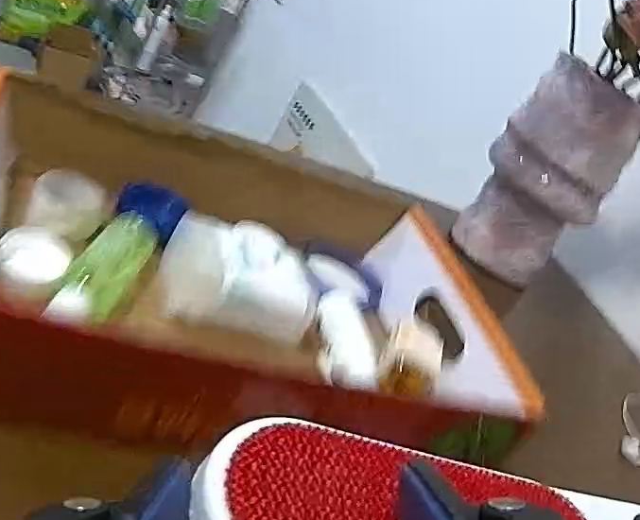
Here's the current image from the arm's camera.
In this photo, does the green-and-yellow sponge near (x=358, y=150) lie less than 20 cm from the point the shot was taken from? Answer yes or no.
Green-and-yellow sponge not found.
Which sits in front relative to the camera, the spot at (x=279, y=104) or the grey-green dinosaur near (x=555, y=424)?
Not found.
